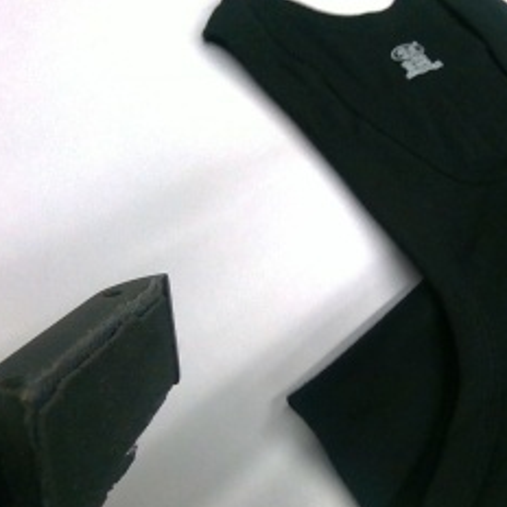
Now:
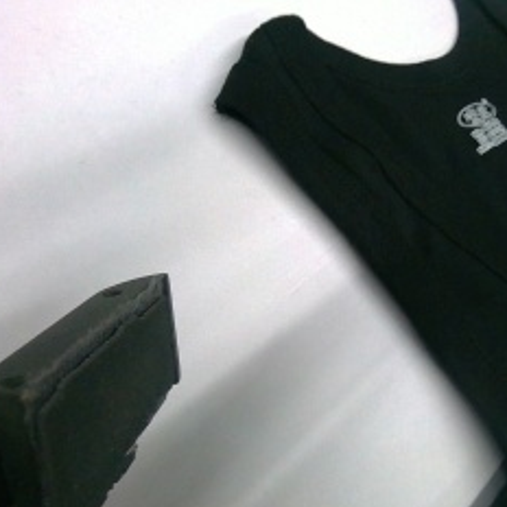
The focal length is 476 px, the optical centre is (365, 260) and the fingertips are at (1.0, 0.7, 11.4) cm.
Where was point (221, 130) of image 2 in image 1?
[206, 51]
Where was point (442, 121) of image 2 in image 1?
[378, 55]
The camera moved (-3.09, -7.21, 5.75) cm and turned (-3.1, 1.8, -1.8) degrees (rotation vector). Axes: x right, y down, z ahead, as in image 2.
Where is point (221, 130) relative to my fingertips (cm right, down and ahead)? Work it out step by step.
Match in image 1: (206, 51)
Lens distortion: small
With the camera's turn undone = (206, 51) rotated by (3.1, -1.8, 1.8) degrees = (192, 12)
Disparity in y = 12 − 130 = -118 px
Pixels from centre = 12 − 260 = -248 px
Depth = (focal length × move down − pixels from centre × move ahead) ÷ disparity = (476 × (-7.21) − (-248) × 5.75) ÷ (-118) = (-3431.96 − (-1426)) ÷ (-118) = -2005.96 ÷ (-118) = 17.0 cm
Right of the camera = (x − centre x) × depth ÷ focal length = (221 − 365) × 17.0 ÷ 476 = -5.1 cm
Down from the camera = (y − centre y) × depth ÷ focal length = (130 − 260) × 17.0 ÷ 476 = -4.6 cm
From the fingertips = (right, down, depth) − fingertips = (-5.1, -4.6, 17.0) − (1.0, 0.7, 11.4) = (-6.1, -5.3, 5.6) cm
If I closed now, would that point be between the fingertips? no
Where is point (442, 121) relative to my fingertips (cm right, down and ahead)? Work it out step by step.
Match in image 1: (378, 55)
Lens distortion: small
With the camera's turn undone = (378, 55) rotated by (3.1, -1.8, 1.8) degrees = (370, 24)
Disparity in y = 24 − 121 = -97 px
Pixels from centre = 24 − 260 = -236 px
Depth = (focal length × move down − pixels from centre × move ahead) ÷ disparity = (476 × (-7.21) − (-236) × 5.75) ÷ (-97) = (-3431.96 − (-1357)) ÷ (-97) = -2074.96 ÷ (-97) = 21.4 cm
Right of the camera = (x − centre x) × depth ÷ focal length = (442 − 365) × 21.4 ÷ 476 = 3.5 cm
Down from the camera = (y − centre y) × depth ÷ focal length = (121 − 260) × 21.4 ÷ 476 = -6.2 cm
From the fingertips = (right, down, depth) − fingertips = (3.5, -6.2, 21.4) − (1.0, 0.7, 11.4) = (2.5, -6.9, 10.0) cm
If I closed now, would that point be between the fingertips? no
